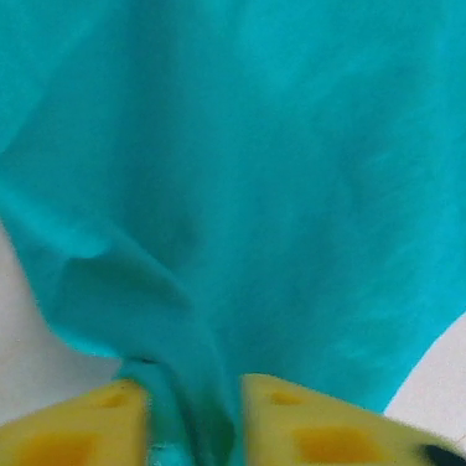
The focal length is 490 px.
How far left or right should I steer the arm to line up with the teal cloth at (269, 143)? From here, 2.4 cm to the right.
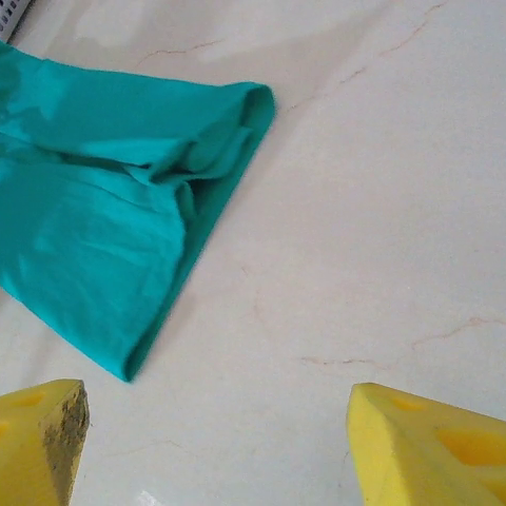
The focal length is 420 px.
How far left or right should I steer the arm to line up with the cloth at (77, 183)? From here, 10.9 cm to the left.
